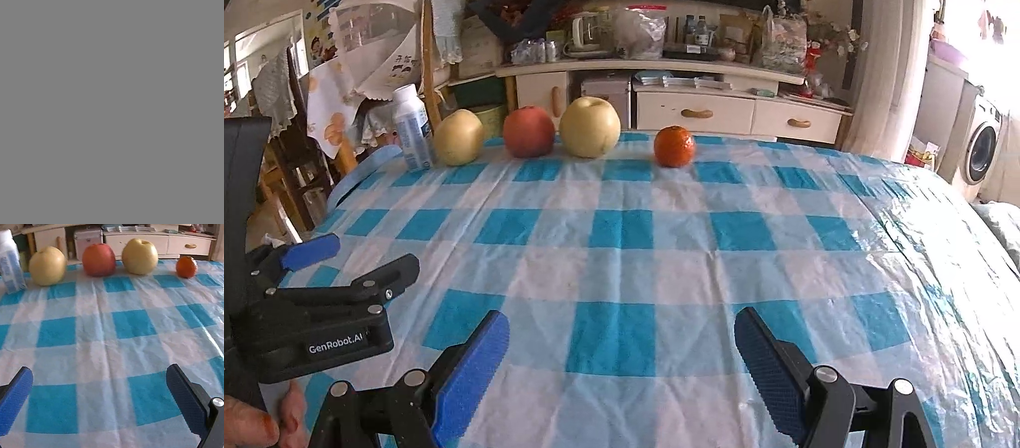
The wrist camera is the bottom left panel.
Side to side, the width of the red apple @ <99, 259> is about 7 centimeters.
